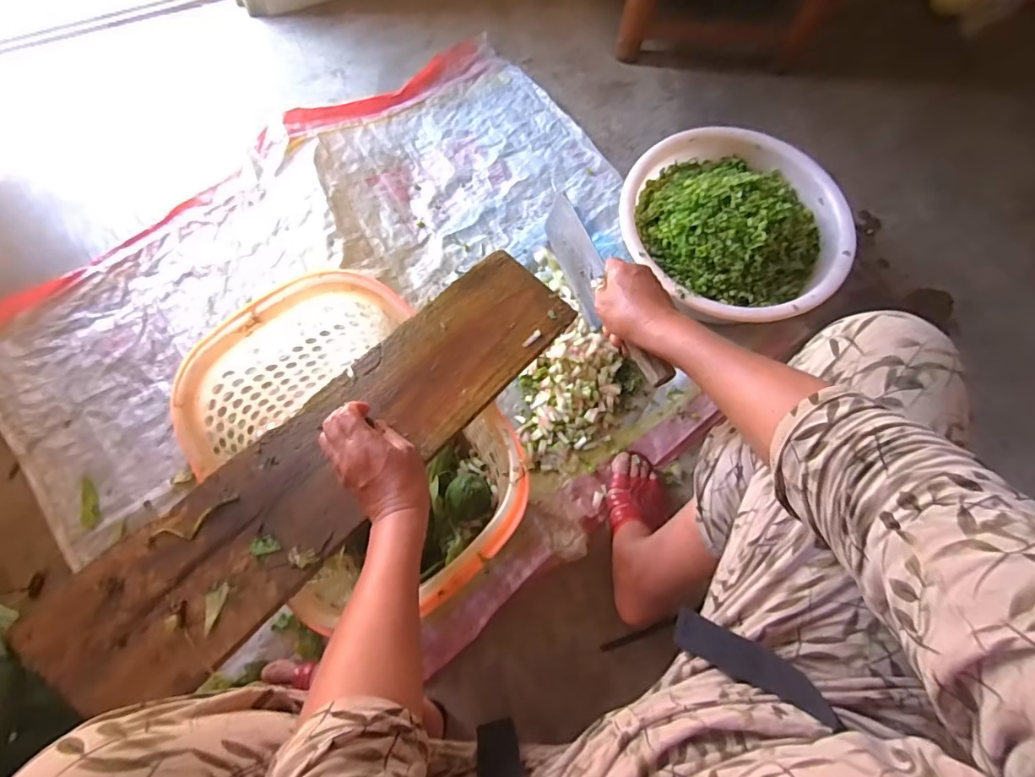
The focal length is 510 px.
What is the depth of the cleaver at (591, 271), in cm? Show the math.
Opposite edges: (548, 213), (656, 387)
Actual size ≈ 23.5 cm
Size in pixels = sqrt((656 - 548)^2 + (387 - 213)^2) = 205 px
Distance from the camera = focal length * actual size / size in pixels = 510 * 23.5 / 205 = 58.5 cm
